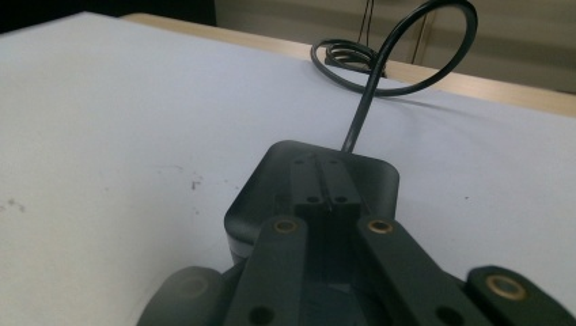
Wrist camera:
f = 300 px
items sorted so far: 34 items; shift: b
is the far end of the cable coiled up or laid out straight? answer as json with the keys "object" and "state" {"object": "cable", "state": "coiled"}
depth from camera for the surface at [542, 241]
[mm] 166 millimetres
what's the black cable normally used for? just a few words carrying power or data
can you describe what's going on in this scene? a dark gripper is reaching over a white surface towards a black, boxy object with rounded corners. a black cord runs from behind the object and loops around further back. the white surface has a few dark smudges and a light wood-coloured edge.
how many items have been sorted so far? 34 items have been sorted so far.
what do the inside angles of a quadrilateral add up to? they add up to 360 degrees.
